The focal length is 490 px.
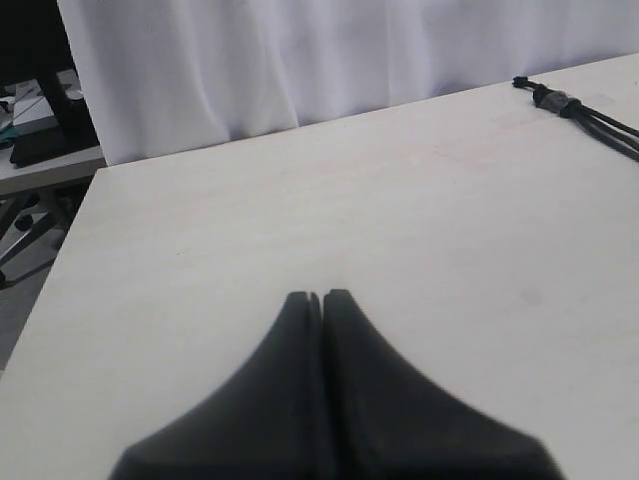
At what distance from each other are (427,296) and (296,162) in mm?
279

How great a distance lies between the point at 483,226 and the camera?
432mm

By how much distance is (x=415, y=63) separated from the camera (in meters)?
0.674

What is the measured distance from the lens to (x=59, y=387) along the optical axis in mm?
360

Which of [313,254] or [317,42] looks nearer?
[313,254]

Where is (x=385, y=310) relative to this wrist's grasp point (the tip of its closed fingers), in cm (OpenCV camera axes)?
(4.9, 3.7, 24.8)

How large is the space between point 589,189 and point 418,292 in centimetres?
20.2

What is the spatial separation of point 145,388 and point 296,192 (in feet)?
0.851

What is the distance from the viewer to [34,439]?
0.325 meters

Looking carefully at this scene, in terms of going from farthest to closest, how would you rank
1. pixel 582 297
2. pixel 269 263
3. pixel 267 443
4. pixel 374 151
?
pixel 374 151 → pixel 269 263 → pixel 582 297 → pixel 267 443

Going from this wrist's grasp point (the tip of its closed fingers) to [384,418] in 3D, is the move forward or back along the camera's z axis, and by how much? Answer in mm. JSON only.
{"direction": "back", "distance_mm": 56}

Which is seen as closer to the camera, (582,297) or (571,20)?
(582,297)

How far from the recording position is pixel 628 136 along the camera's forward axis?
515 mm

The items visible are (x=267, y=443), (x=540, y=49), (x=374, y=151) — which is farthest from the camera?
(x=540, y=49)

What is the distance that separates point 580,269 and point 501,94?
357 millimetres

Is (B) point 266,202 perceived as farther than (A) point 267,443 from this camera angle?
Yes

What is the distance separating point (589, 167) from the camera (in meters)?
0.480

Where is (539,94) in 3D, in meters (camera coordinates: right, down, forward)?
(0.280, -0.155, 0.625)

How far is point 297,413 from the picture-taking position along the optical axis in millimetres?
66

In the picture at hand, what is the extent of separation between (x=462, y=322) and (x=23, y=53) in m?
0.719

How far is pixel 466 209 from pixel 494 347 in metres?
0.162

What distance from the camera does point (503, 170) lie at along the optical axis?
1.648 feet

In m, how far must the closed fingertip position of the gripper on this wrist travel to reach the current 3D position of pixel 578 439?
0.221

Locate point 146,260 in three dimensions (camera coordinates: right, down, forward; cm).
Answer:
(-16.5, 4.1, 47.5)

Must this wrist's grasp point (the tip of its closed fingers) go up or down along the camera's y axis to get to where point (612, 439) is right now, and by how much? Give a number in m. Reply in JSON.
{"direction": "down", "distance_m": 0.087}

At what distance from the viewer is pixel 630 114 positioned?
56.1 centimetres

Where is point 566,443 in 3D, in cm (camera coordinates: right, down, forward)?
(13.4, 12.1, 26.7)
